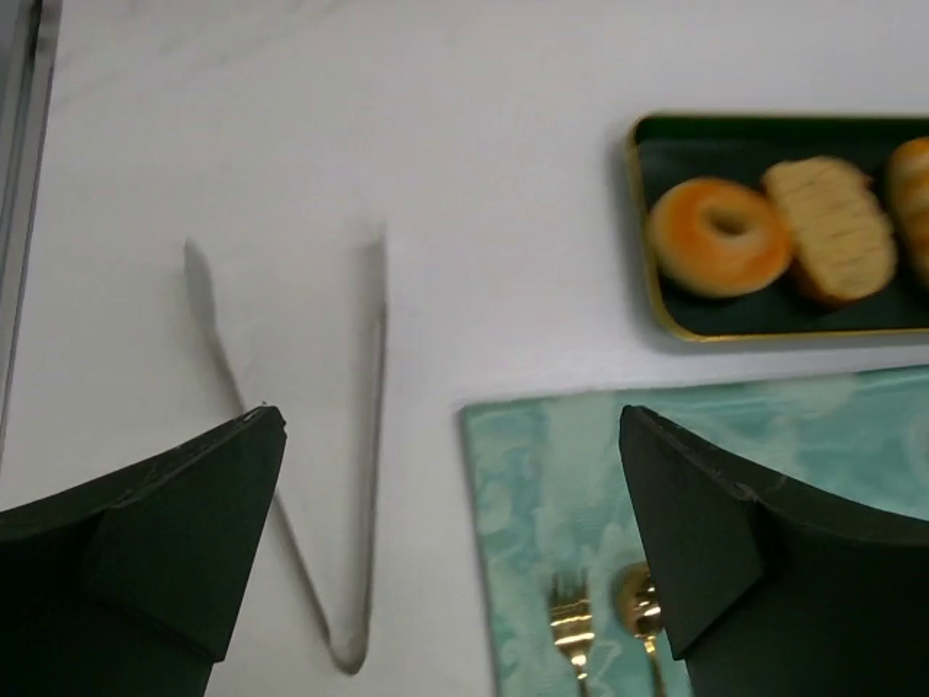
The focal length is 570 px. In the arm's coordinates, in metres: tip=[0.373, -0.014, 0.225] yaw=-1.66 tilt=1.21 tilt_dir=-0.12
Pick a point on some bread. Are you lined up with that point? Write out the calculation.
Bread: pixel (839, 225)
Where the gripper would land if lowered vertically: (426, 491)
Offset right in the image ≈ 0.296 m
Offset up in the image ≈ 0.186 m
Image right, in the arm's axes = (cos(yaw), sin(yaw)) = (cos(-1.66), sin(-1.66)) = (-0.089, -0.996)
Image up, in the arm's axes = (-sin(yaw), cos(yaw)) = (0.996, -0.089)
Move = offset right × image right + offset up × image up = 0.296 × (-0.089, -0.996) + 0.186 × (0.996, -0.089) = (0.159, -0.311) m
Goal = tip + move = (0.373, -0.014) + (0.159, -0.311) = (0.532, -0.325) m
Length of the move = √(0.159² + (-0.311)²) = 0.349 m
Lined up (within 0.02 m)? 0.349 ≥ 0.02, so no
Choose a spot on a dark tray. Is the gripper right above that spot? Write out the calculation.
Dark tray: pixel (672, 148)
Where the gripper would land if lowered vertically: (426, 491)
Offset right in the image ≈ 0.188 m
Offset up in the image ≈ 0.264 m
Image right, in the arm's axes = (cos(yaw), sin(yaw)) = (cos(-1.66), sin(-1.66)) = (-0.089, -0.996)
Image up, in the arm's axes = (-sin(yaw), cos(yaw)) = (0.996, -0.089)
Move = offset right × image right + offset up × image up = 0.188 × (-0.089, -0.996) + 0.264 × (0.996, -0.089) = (0.246, -0.211) m
Goal = tip + move = (0.373, -0.014) + (0.246, -0.211) = (0.619, -0.225) m
Length of the move = √(0.246² + (-0.211)²) = 0.324 m
Lined up (within 0.02 m)? 0.324 ≥ 0.02, so no
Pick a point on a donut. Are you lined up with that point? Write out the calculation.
Donut: pixel (720, 243)
Where the gripper would land if lowered vertically: (426, 491)
Offset right in the image ≈ 0.193 m
Offset up in the image ≈ 0.159 m
Image right, in the arm's axes = (cos(yaw), sin(yaw)) = (cos(-1.66), sin(-1.66)) = (-0.089, -0.996)
Image up, in the arm's axes = (-sin(yaw), cos(yaw)) = (0.996, -0.089)
Move = offset right × image right + offset up × image up = 0.193 × (-0.089, -0.996) + 0.159 × (0.996, -0.089) = (0.141, -0.206) m
Goal = tip + move = (0.373, -0.014) + (0.141, -0.206) = (0.514, -0.220) m
Length of the move = √(0.141² + (-0.206)²) = 0.250 m
Lined up (within 0.02 m)? 0.250 ≥ 0.02, so no
